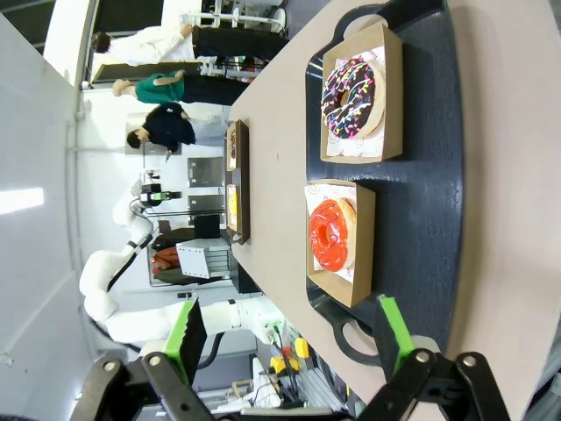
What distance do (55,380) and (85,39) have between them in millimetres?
4239

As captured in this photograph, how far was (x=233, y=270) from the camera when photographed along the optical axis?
2.036m

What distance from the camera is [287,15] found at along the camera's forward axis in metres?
2.736

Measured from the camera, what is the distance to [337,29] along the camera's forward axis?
1.145ft

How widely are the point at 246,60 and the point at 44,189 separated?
2.576m

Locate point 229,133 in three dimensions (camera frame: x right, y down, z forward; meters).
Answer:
(-0.169, -0.273, 0.999)

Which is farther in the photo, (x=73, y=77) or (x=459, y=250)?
(x=73, y=77)

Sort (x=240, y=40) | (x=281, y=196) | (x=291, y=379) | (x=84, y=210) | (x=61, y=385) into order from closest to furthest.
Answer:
(x=281, y=196)
(x=291, y=379)
(x=240, y=40)
(x=61, y=385)
(x=84, y=210)

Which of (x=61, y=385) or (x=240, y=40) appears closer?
(x=240, y=40)

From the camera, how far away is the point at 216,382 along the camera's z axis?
4.426 meters

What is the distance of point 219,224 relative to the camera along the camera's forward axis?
8.624 ft

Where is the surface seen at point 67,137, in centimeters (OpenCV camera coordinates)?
(-277.2, -104.8, 339.1)

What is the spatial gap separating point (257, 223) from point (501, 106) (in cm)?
72.4

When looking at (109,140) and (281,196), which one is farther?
(109,140)

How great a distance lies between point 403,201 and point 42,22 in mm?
4794

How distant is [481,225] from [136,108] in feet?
14.962

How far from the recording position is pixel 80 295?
3.648m

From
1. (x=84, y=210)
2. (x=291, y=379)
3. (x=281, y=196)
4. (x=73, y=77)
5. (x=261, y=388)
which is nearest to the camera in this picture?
(x=281, y=196)

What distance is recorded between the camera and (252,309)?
3.645ft

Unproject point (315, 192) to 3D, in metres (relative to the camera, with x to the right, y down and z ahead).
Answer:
(0.046, -0.035, 0.433)

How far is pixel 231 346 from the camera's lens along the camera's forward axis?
15.037 ft

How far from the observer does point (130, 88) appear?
2.608 metres

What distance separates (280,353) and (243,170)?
64.2 cm
